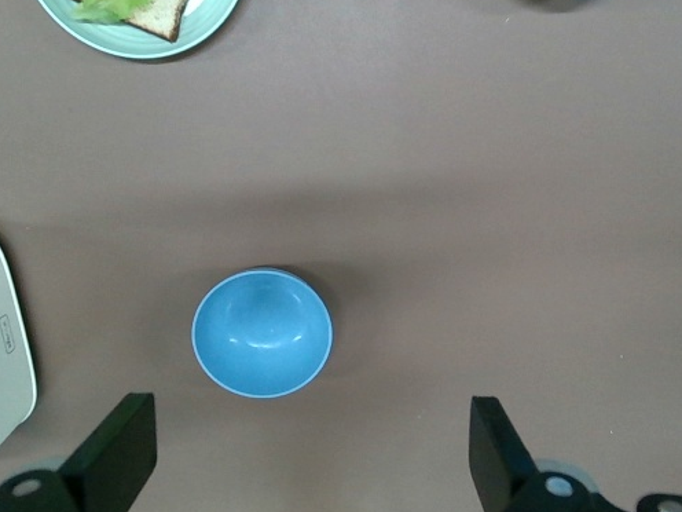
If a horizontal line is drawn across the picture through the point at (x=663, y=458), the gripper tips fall above it.
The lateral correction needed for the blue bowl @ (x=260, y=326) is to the left.
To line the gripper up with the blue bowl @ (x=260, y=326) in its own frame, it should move 8.4 cm left and 10.0 cm down.
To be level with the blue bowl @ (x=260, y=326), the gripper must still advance 38.9 cm.
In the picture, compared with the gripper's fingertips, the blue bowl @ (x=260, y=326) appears higher.
